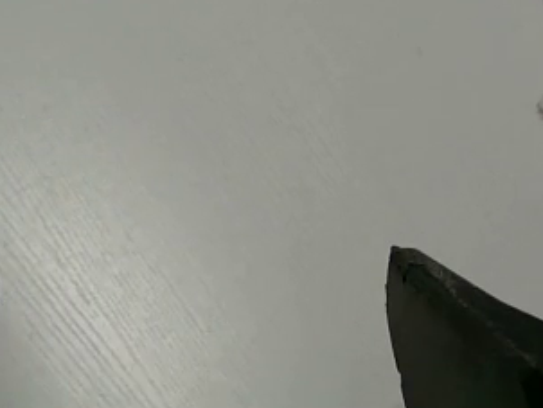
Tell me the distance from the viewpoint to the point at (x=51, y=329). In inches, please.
Looks like 14 in.
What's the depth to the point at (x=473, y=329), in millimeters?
About 102 mm.
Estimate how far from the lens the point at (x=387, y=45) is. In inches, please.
The depth is 18 in.
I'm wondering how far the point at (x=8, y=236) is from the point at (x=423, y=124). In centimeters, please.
Somewhere around 27 cm.
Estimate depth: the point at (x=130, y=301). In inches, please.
Roughly 15 in.
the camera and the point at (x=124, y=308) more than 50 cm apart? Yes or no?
No.
